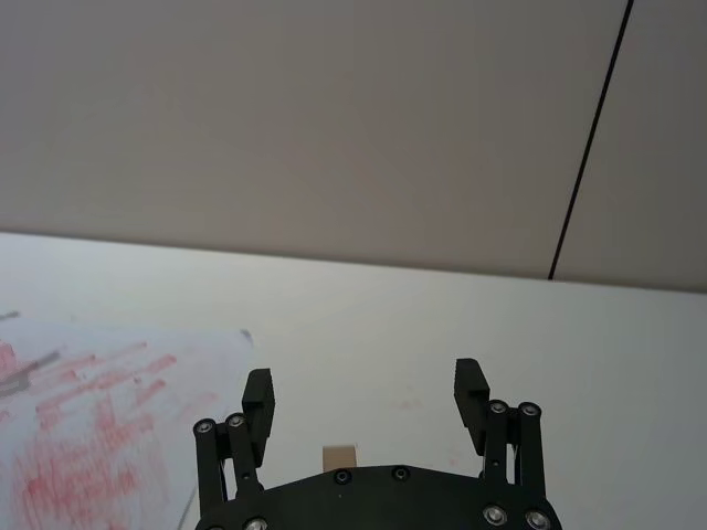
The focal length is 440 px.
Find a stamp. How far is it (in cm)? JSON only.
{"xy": [337, 456], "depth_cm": 28.1}
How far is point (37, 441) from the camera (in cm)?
28.6
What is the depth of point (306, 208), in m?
0.454
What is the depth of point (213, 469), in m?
0.134
